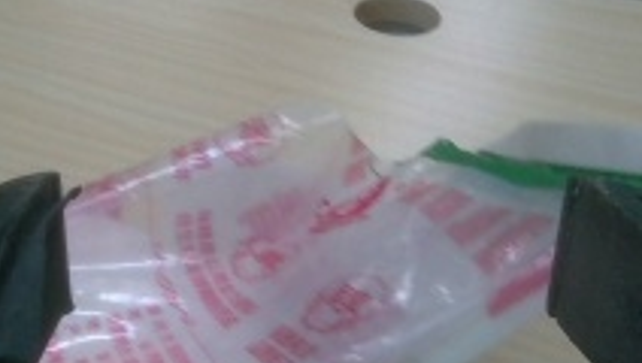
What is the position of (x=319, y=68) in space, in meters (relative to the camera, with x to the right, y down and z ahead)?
(-0.002, -0.059, 0.342)

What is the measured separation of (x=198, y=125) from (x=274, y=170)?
0.128 m

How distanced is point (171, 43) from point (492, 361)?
23.0cm

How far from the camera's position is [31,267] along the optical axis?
0.082 metres

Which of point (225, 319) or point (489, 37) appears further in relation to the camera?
point (489, 37)

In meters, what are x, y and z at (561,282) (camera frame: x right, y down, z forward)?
(0.035, 0.015, 0.103)

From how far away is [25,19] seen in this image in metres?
0.362

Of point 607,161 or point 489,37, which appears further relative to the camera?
point 489,37

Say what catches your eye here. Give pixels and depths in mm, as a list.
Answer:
- bag [274,285]: 168 mm

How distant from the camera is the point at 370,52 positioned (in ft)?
1.165

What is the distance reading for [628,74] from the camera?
35.4cm

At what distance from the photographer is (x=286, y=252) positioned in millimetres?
177

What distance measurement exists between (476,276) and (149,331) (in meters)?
0.076

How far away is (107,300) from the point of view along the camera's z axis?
0.529 feet

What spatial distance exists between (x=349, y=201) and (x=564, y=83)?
202mm

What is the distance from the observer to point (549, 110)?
0.325m

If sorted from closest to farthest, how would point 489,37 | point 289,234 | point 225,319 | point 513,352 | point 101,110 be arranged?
point 225,319
point 289,234
point 513,352
point 101,110
point 489,37

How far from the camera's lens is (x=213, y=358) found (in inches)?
5.87
